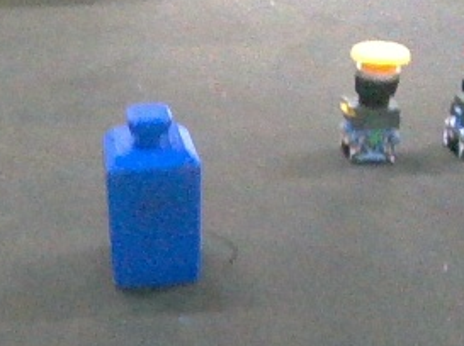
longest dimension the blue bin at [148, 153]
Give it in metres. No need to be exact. 0.10 metres.
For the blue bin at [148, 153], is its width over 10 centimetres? No.
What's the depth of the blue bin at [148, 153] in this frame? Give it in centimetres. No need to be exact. 34 centimetres.
